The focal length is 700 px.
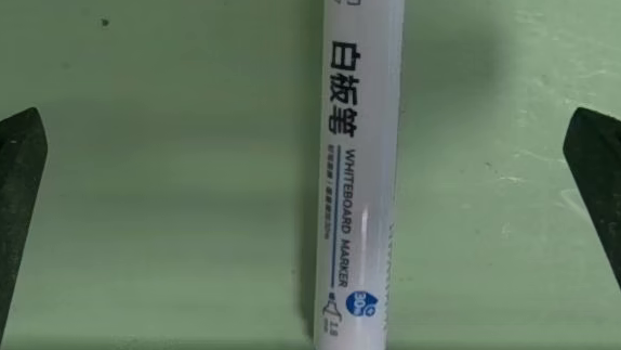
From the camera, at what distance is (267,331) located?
0.569 feet

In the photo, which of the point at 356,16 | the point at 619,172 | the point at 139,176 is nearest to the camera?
the point at 619,172

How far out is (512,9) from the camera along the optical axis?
0.489ft

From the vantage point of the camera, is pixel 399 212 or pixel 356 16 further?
pixel 399 212

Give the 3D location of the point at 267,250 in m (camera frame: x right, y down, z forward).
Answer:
(-0.011, 0.018, 0.167)

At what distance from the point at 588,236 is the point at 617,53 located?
1.67 inches

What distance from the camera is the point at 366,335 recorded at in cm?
15.7

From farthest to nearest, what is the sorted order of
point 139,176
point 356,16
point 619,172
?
point 139,176 > point 356,16 > point 619,172

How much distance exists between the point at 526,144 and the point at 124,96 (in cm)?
9.0

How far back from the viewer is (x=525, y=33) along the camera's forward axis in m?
0.151

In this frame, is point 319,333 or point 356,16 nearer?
point 356,16

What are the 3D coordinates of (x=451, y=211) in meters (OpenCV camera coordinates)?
(0.032, 0.008, 0.165)

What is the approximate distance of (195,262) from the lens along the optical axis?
0.167m

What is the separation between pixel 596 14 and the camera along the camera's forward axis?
0.150 meters

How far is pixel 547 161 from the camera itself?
6.35 inches

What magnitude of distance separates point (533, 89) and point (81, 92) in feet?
0.326

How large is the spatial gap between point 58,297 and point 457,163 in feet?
0.331

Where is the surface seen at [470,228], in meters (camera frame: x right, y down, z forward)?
(0.036, 0.012, 0.166)

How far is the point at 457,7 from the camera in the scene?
0.487ft

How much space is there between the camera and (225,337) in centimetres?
17.3

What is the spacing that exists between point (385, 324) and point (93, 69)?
87mm

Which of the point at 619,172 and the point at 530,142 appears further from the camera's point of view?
the point at 530,142
